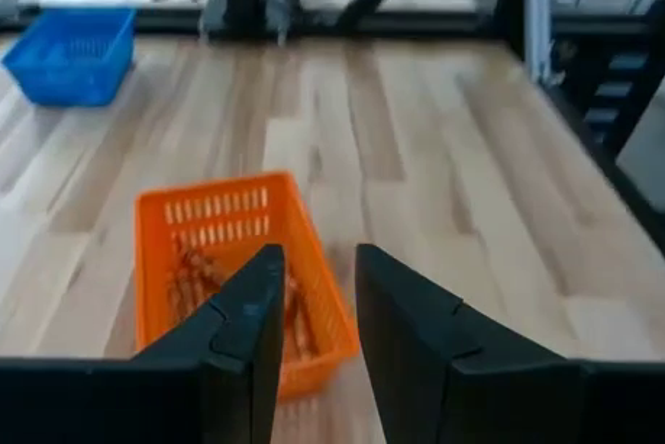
For this image, determine the depth of the orange basket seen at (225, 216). In mm, please. approximately 351 millimeters
Would a move to the left bring the gripper in line with the orange basket? yes
